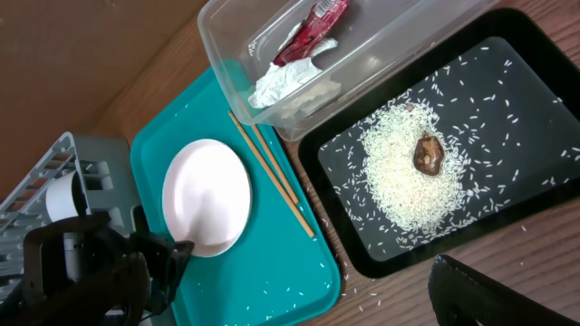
[INFO] required TCP move to reach the teal tray seen at (268, 284) (centimeters; positive means right and down and forward): -2.8, 26.2, 23.6
[INFO] the plate seen at (206, 199) distance from fingertips (centimeters): 41.2
[INFO] fingertip plane to the thin wooden chopstick seen at (242, 132) (centimeters): 36.6
[INFO] left or right from the gripper to the thin wooden chopstick seen at (242, 132): left
